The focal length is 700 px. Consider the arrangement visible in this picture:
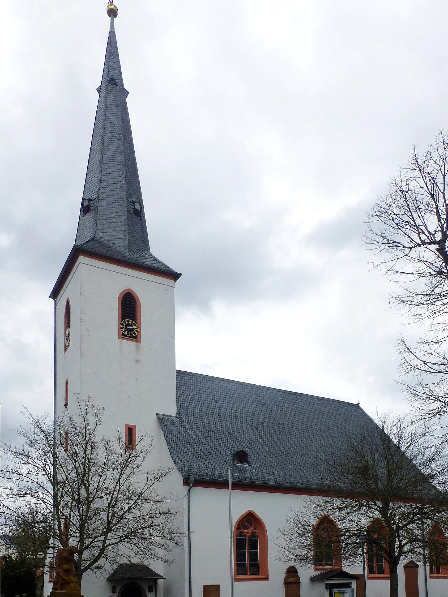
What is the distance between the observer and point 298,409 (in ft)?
126

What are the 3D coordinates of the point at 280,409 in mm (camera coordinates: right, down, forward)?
(3007, 5895, 37243)

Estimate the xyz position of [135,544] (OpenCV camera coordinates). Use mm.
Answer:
(-3045, 8520, 24592)

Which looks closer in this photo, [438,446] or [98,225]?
[438,446]

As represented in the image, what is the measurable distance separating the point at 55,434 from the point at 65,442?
1.60 ft

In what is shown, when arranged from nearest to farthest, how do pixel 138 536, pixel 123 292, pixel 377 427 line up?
1. pixel 138 536
2. pixel 123 292
3. pixel 377 427

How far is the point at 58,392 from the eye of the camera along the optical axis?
32.3 meters

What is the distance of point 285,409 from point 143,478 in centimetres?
1102

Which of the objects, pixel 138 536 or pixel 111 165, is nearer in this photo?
pixel 138 536

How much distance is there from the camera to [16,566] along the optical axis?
106 feet

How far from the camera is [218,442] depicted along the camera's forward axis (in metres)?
30.8

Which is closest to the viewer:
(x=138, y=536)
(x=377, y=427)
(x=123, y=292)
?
(x=138, y=536)

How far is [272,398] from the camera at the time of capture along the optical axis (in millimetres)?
37869

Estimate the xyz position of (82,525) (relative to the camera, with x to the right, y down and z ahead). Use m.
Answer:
(-4.54, 7.33, 22.95)

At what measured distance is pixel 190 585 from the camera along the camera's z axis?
26162 mm

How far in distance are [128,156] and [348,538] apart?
809 inches

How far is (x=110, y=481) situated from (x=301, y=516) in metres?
9.01

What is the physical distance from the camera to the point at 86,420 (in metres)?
27.8

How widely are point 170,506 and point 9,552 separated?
59.4ft

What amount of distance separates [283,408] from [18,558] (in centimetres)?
1588

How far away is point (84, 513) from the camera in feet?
77.0

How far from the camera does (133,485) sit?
2813 cm

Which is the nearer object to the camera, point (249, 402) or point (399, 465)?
point (399, 465)
